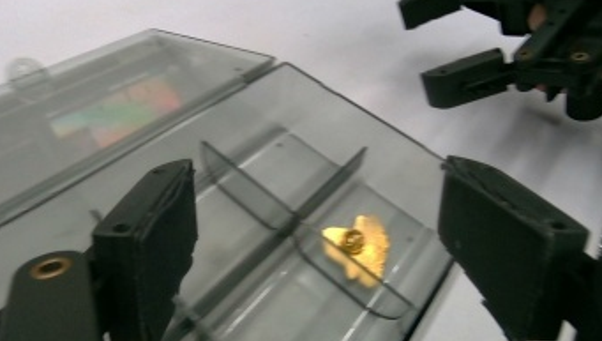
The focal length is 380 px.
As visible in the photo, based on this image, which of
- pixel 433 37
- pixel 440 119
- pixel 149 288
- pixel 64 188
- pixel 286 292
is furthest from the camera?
pixel 433 37

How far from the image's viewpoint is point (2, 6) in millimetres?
268

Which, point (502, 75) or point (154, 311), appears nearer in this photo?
point (154, 311)

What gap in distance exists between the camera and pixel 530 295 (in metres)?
0.070

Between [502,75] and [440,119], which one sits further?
[440,119]

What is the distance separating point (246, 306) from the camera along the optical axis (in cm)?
16.3

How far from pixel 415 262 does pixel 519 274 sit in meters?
0.123

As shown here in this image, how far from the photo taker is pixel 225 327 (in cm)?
15.6

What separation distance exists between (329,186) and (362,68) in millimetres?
145

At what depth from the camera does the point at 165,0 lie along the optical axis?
31.1 cm

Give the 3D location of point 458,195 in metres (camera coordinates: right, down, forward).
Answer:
(0.036, 0.006, 0.090)

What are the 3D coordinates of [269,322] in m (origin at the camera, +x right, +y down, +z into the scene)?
(-0.013, 0.063, 0.160)

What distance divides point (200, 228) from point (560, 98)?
30.0 centimetres

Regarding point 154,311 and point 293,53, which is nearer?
point 154,311

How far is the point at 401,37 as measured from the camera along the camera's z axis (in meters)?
0.336

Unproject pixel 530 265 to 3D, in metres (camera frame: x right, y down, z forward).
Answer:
(0.040, 0.017, 0.070)

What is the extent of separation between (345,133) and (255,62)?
0.107 m

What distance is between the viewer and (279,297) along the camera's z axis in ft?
0.551

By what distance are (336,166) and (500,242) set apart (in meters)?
0.148

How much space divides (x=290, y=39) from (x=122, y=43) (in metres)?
0.127

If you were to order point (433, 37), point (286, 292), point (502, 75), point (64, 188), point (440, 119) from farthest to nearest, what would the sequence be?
1. point (433, 37)
2. point (440, 119)
3. point (502, 75)
4. point (286, 292)
5. point (64, 188)

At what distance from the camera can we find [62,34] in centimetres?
25.9

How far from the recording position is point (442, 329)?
17.3cm
